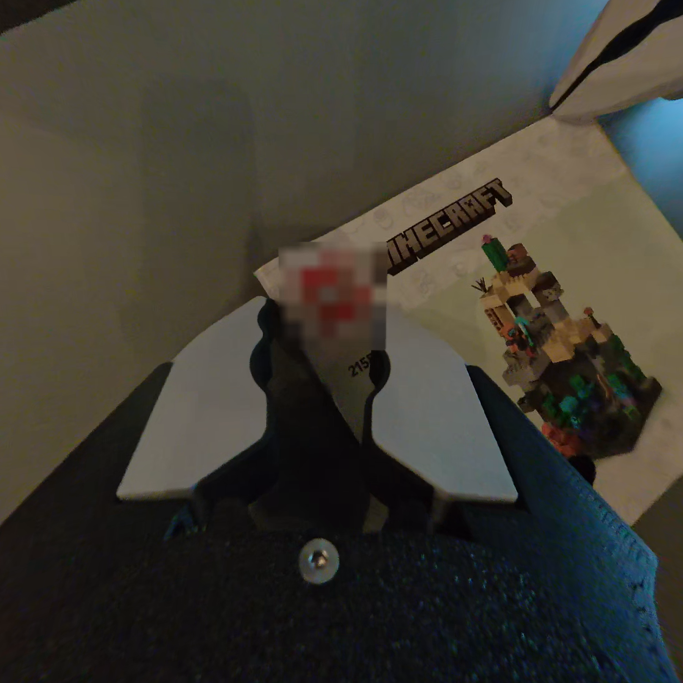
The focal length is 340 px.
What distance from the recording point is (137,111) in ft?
0.47

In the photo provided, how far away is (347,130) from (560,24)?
0.15 m

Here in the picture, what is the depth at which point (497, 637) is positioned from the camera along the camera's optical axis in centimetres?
4.5

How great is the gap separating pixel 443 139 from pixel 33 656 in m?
0.21

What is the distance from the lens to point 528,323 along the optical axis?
166 mm

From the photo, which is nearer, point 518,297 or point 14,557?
point 14,557

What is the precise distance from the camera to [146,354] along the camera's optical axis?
5.24 inches

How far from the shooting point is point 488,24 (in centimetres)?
18.4

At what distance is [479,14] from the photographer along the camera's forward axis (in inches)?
7.24

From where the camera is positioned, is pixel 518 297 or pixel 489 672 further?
pixel 518 297

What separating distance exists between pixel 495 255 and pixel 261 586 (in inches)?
6.45

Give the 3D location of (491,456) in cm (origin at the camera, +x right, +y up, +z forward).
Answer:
(3.0, -2.3, 7.2)

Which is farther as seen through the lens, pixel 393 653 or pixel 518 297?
pixel 518 297

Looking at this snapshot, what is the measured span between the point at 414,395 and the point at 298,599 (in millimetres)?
50

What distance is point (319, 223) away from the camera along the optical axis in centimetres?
15.3

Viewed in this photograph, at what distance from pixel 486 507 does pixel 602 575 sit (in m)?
0.02

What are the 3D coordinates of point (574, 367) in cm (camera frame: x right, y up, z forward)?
(11.0, -1.1, 16.8)

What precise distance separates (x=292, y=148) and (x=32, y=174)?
109mm

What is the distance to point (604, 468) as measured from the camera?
6.53 inches

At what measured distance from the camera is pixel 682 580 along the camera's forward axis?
0.548 feet

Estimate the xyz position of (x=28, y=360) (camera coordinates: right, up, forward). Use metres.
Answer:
(-0.120, -0.006, 0.124)
